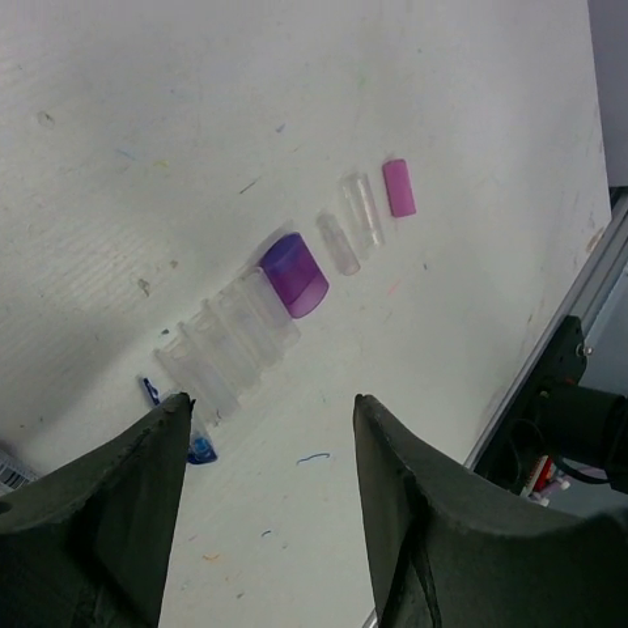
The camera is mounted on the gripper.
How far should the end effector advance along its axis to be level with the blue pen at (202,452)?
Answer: 2 cm
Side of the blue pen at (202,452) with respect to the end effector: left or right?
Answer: left
